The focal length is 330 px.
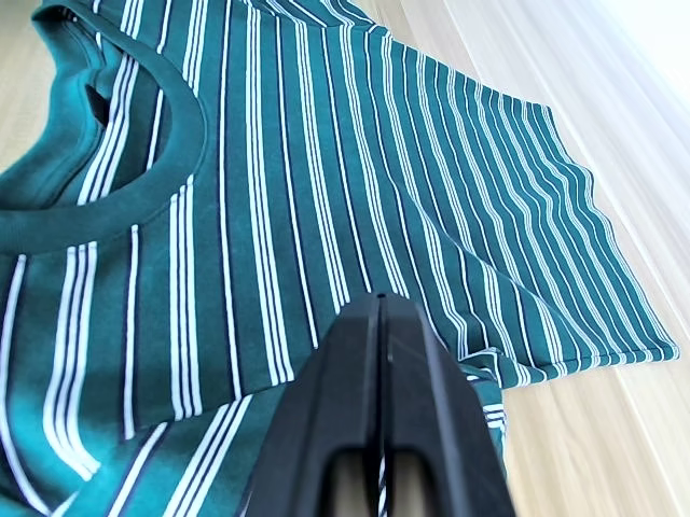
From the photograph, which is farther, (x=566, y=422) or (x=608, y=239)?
(x=608, y=239)

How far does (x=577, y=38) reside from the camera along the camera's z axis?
55.9cm

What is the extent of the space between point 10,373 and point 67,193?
0.267 feet

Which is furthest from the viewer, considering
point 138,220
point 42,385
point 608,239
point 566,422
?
point 608,239

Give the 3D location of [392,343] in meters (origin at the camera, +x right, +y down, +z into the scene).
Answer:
(0.009, 0.014, 0.071)

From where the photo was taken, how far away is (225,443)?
0.386 ft

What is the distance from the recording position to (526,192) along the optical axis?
0.306 metres

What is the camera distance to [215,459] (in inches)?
4.44

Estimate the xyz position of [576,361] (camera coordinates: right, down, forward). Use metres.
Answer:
(0.153, 0.058, 0.225)

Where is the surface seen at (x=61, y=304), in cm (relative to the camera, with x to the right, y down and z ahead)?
(-11.4, 1.1, 12.8)

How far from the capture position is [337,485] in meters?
0.057

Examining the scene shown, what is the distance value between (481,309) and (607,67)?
0.615m

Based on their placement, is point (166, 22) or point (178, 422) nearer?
point (178, 422)

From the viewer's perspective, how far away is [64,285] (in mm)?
131

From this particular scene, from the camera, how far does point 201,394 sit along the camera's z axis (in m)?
0.134

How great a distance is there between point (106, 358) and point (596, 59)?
0.772 meters

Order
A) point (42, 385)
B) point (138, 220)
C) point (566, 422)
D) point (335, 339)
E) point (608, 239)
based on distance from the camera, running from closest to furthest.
point (335, 339), point (42, 385), point (138, 220), point (566, 422), point (608, 239)

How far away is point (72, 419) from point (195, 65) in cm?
21.4

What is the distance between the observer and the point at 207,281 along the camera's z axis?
15.6cm

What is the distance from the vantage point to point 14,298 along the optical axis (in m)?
0.119

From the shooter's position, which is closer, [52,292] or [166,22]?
[52,292]

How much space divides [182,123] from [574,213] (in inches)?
13.40

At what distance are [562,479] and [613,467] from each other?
0.161ft
